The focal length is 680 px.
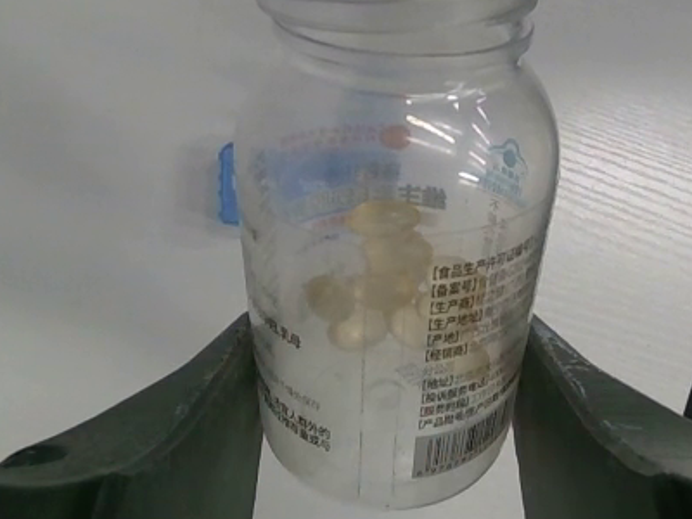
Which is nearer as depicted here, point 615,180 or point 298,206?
point 298,206

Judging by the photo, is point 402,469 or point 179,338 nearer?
point 402,469

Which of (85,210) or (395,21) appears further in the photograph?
(85,210)

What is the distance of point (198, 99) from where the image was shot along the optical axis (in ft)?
1.150

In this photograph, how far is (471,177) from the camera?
9.1 centimetres

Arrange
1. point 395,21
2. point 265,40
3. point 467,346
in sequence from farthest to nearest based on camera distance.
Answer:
point 265,40
point 467,346
point 395,21

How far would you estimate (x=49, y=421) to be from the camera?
0.345 m

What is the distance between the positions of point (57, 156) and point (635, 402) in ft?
1.087

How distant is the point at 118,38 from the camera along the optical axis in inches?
14.05

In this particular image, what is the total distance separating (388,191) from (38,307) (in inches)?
12.02

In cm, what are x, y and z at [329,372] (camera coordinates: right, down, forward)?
(-0.2, 1.8, 10.9)

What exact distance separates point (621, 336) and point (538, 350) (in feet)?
0.757

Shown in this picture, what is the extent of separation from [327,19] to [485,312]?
0.049m

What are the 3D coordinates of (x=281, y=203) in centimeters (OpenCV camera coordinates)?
(-0.9, -0.8, 9.9)

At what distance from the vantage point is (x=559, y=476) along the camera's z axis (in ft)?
0.313

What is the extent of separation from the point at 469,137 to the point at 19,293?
0.319 metres

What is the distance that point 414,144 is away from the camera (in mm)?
89

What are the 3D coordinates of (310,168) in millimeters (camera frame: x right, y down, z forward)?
(-5, -13, 95)

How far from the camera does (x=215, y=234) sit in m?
0.344

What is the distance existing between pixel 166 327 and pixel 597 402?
28.1 cm

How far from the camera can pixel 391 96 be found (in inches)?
3.42

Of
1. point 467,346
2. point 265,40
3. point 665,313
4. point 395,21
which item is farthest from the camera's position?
point 265,40

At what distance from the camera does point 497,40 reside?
8.3 centimetres
